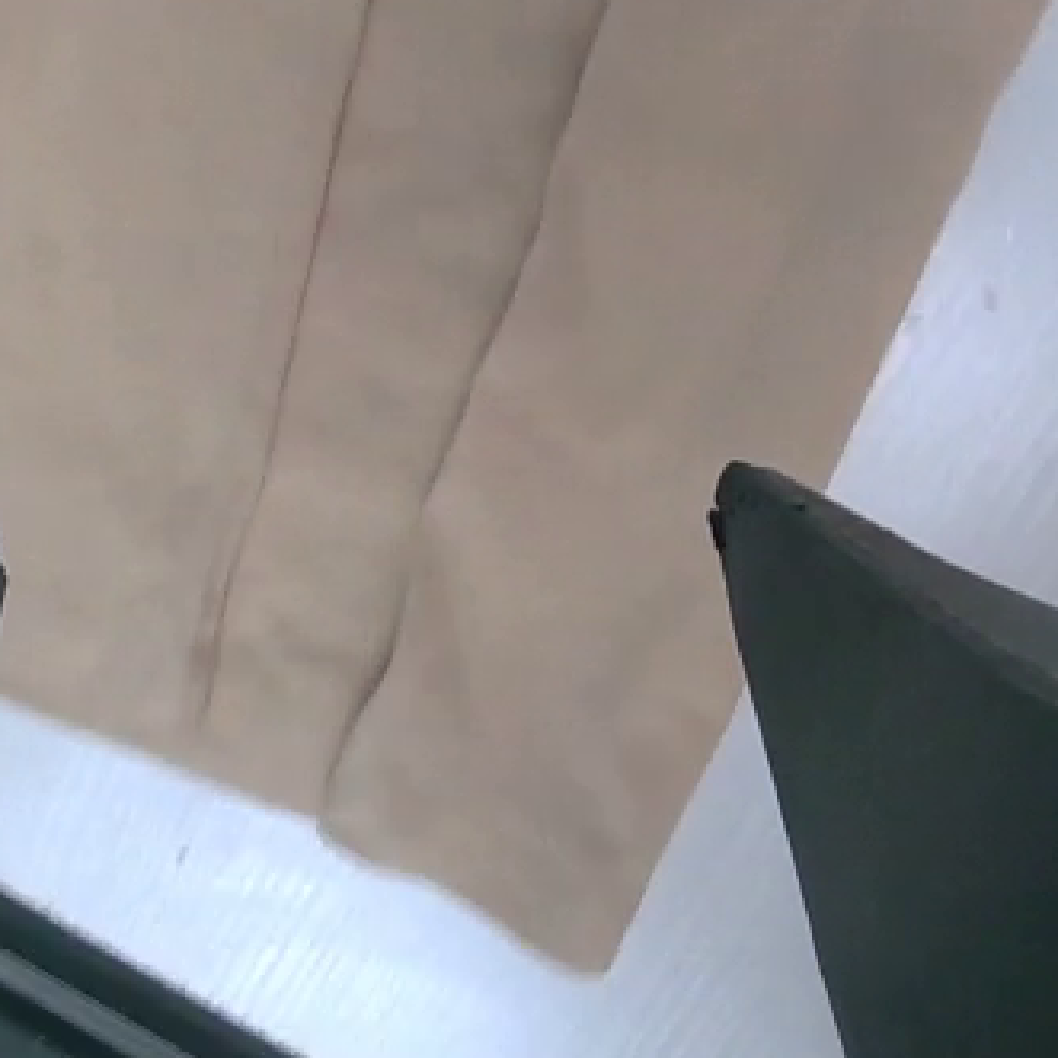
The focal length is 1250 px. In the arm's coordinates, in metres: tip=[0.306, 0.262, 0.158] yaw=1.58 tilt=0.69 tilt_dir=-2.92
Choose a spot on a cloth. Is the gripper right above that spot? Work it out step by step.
Cloth: at (420, 30)
Going straight down, the gripper lands at: (474, 293)
Gap right in the image ≈ -0.013 m
Gap up in the image ≈ 0.060 m
Image right, in the arm's axes = (cos(yaw), sin(yaw)) = (cos(1.58), sin(1.58)) = (-0.009, 1.000)
Image up, in the arm's axes = (-sin(yaw), cos(yaw)) = (-1.000, -0.009)
Move = gap right * image right + gap up * image up = -0.013 * (-0.009, 1.000) + 0.060 * (-1.000, -0.009) = (-0.060, -0.014) m
Target = tip + move = (0.306, 0.262) + (-0.060, -0.014) = (0.246, 0.248) m
Distance to move = sqrt((-0.060)^2 + (-0.014)^2) = 0.062 m
Lined up (within 0.02 m)? 0.062 >= 0.02, so no
